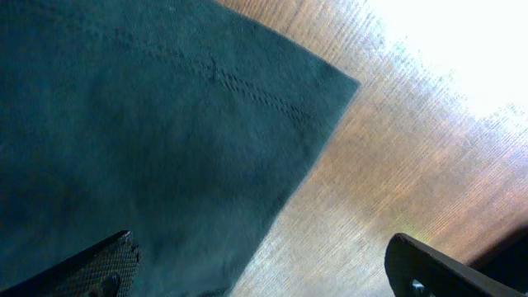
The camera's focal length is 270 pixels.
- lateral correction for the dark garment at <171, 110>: Left.
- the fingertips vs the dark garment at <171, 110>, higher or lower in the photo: Lower.
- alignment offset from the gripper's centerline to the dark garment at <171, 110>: Left 3.6 cm and up 4.0 cm.
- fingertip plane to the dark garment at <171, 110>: 3.1 cm.
